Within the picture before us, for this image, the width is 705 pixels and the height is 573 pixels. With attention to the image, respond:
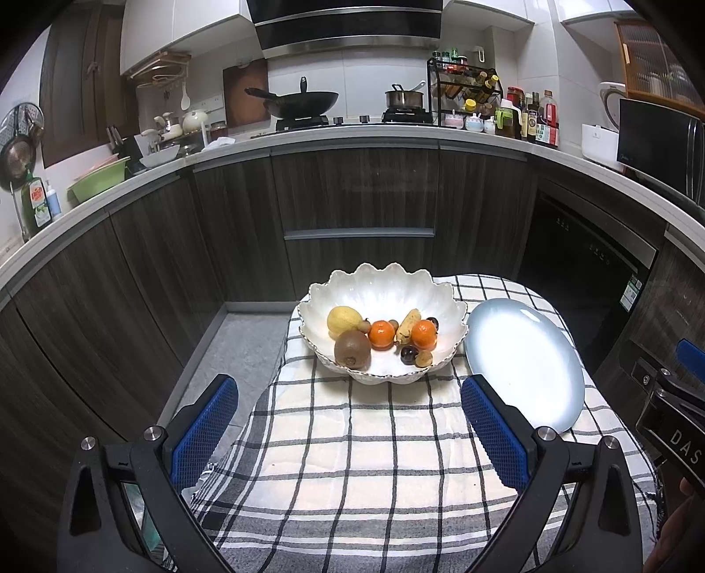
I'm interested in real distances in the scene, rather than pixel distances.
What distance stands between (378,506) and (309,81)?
1.66m

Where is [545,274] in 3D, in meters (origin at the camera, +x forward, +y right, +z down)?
(0.814, 0.731, -0.092)

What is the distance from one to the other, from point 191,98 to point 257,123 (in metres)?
0.51

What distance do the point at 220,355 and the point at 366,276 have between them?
901 millimetres

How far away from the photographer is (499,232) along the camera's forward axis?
3.177 ft

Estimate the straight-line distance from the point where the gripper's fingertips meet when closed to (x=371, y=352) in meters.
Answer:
0.33

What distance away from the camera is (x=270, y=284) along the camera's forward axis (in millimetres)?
1211

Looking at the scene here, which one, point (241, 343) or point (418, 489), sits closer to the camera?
point (418, 489)

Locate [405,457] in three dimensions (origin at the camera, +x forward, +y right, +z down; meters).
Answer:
(0.304, 0.073, 0.206)

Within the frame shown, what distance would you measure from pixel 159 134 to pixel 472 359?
1801mm

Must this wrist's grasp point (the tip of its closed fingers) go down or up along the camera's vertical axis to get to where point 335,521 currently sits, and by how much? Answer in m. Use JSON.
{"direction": "down", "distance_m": 0.225}

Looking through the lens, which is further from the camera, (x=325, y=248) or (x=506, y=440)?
(x=325, y=248)

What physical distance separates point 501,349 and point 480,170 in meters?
0.72

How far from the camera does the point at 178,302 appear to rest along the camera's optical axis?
0.92 m

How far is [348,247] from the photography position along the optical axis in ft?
3.52

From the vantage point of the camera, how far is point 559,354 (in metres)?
0.39

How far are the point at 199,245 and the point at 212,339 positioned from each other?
45.1 cm

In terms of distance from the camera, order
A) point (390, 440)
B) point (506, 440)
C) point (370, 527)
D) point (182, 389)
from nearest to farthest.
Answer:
point (506, 440) < point (370, 527) < point (390, 440) < point (182, 389)

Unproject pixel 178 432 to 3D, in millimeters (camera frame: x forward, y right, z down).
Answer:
(67, -55, 43)

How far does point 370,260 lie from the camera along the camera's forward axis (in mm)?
1101

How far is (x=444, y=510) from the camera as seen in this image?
237mm

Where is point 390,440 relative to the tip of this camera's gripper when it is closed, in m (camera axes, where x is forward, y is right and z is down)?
(0.198, 0.056, 0.155)

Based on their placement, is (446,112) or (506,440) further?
(446,112)

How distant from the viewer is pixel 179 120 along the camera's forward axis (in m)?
1.12

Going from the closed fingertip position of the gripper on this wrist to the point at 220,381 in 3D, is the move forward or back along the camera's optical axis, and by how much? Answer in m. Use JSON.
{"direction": "back", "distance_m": 0.033}

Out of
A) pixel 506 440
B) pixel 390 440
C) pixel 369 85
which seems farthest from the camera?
pixel 369 85

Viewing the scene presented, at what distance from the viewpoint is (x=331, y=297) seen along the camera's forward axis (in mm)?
530
